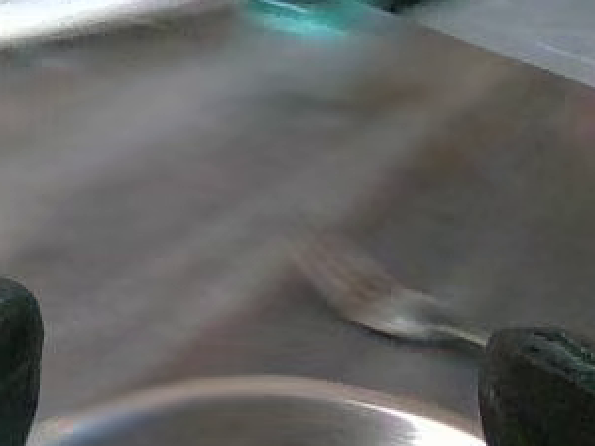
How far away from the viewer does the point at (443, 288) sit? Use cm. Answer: 26.9cm
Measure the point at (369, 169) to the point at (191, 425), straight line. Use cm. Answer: 18.2cm
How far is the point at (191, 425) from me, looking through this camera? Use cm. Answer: 17.1cm
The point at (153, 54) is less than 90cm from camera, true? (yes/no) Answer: yes
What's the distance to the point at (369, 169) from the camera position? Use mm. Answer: 333mm
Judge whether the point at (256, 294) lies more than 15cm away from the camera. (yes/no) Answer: yes
